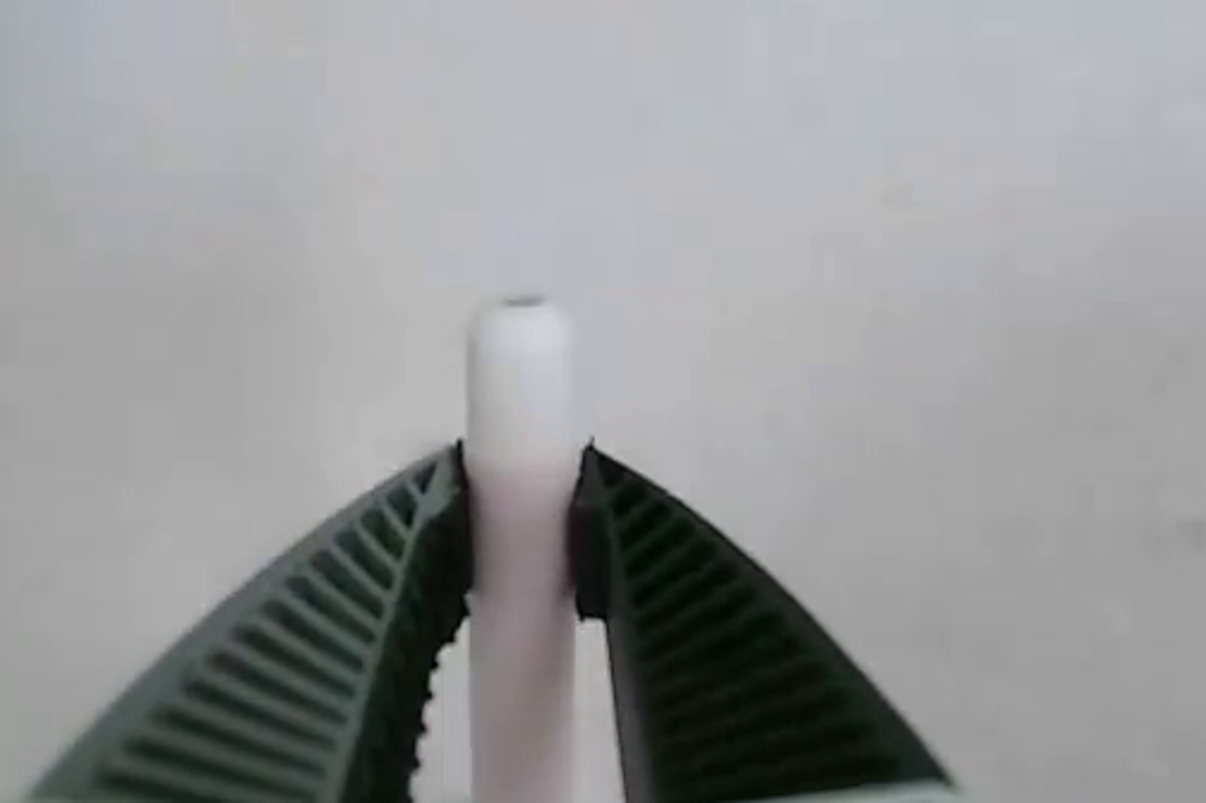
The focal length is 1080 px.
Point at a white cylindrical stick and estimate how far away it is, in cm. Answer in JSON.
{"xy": [521, 413], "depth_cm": 13.0}
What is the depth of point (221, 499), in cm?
23.9
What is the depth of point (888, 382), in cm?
21.6
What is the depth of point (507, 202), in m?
0.23
